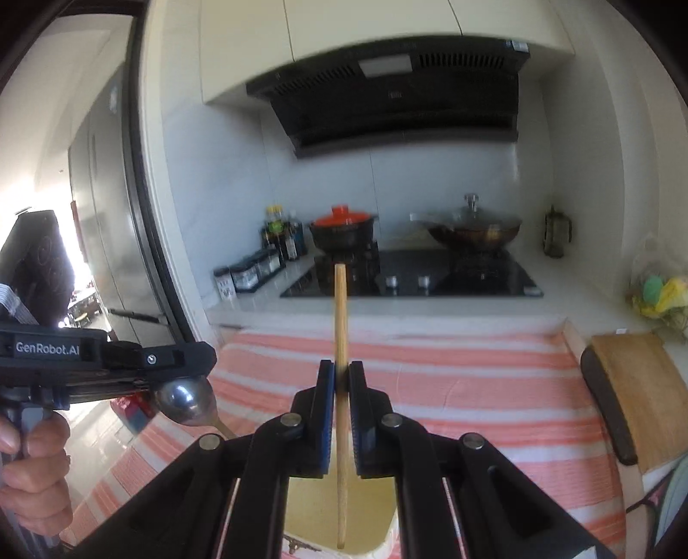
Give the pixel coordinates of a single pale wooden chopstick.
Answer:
[341,327]

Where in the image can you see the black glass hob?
[473,280]

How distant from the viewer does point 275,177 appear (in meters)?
1.114

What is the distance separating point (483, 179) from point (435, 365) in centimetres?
79.8

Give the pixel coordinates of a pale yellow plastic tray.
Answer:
(370, 512)

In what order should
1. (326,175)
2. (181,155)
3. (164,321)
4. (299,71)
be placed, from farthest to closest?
1. (326,175)
2. (164,321)
3. (181,155)
4. (299,71)

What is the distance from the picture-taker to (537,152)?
2.341 ft

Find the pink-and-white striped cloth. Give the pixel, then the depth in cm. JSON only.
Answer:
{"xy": [473, 387], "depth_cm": 41.3}

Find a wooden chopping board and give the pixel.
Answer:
[637, 387]

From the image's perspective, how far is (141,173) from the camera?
0.547m

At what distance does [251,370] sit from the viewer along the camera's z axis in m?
0.564

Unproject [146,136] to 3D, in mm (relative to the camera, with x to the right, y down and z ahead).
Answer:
(-557, -467, 502)

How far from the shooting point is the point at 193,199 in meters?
0.719

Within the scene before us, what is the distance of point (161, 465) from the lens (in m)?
0.323

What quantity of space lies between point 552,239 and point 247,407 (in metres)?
1.124

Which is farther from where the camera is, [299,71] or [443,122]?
[443,122]

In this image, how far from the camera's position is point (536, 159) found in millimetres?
728

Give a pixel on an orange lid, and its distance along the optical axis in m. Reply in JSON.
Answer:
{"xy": [342, 216], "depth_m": 0.813}

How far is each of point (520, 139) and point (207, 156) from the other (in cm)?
118.8

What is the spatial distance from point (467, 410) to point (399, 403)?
0.120 metres

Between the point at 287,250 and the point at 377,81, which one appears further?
the point at 287,250

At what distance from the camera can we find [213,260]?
2.717ft

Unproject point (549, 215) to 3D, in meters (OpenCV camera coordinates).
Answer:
(0.786, -0.308, 0.720)
